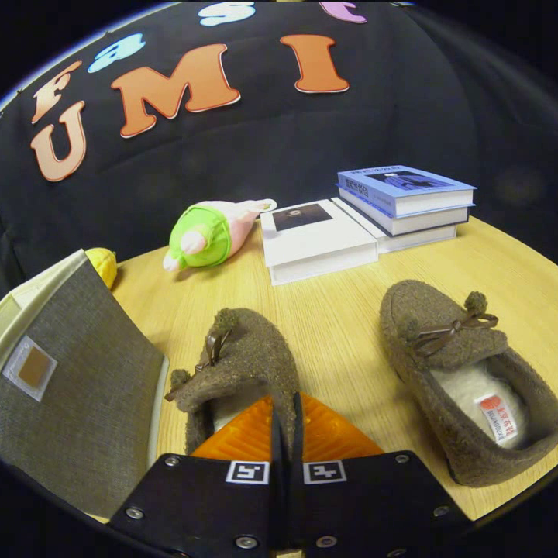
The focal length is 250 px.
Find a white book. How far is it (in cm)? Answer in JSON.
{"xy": [317, 242], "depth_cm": 37.2}
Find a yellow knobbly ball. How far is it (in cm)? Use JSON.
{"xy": [100, 256], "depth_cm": 45.2}
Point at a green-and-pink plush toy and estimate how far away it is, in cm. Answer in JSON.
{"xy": [210, 231], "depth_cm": 37.7}
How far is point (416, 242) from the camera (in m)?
0.369
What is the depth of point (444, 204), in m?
0.309
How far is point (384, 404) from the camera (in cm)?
17.4
